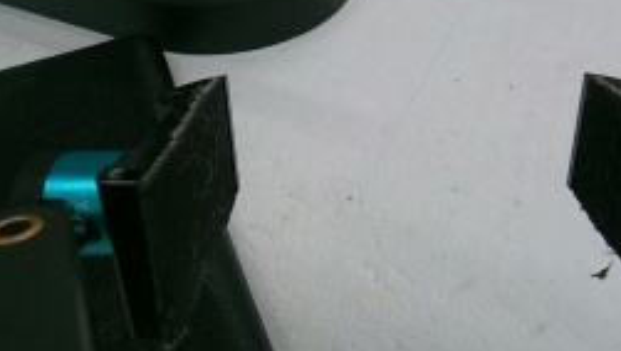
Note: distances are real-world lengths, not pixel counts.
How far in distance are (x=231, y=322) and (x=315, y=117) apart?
0.110 meters

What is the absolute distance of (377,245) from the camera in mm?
196

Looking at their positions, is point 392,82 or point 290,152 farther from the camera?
point 392,82

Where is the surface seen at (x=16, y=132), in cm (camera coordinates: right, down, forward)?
(-11.7, -1.8, 22.6)

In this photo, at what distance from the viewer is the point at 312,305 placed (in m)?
0.183

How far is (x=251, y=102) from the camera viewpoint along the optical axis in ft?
0.836

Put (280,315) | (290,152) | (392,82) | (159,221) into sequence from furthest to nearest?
1. (392,82)
2. (290,152)
3. (280,315)
4. (159,221)

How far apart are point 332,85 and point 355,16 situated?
6.2cm

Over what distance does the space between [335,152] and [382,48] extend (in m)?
0.079

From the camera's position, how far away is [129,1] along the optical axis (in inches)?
10.66

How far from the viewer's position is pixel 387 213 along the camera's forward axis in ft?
0.672

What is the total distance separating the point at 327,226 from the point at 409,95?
0.083 meters

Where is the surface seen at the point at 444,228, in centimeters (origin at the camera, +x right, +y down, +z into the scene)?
(5.0, 2.0, 19.8)

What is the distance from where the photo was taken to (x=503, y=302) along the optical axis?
17.7cm

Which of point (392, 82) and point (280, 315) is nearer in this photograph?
point (280, 315)

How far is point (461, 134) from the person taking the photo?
22.9cm

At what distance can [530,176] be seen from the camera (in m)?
0.211
